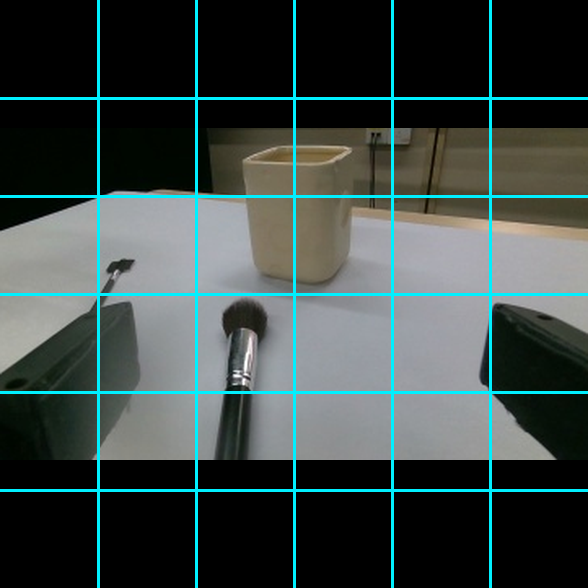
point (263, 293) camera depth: 32.0 centimetres.
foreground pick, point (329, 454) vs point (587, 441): Point (587, 441).
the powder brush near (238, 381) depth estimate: 20.7 centimetres.
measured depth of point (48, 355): 6.2 centimetres.
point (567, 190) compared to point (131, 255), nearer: Point (131, 255).
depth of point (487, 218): 141.6 centimetres.
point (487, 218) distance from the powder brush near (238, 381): 148.6 centimetres.
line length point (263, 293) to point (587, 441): 26.8 centimetres.
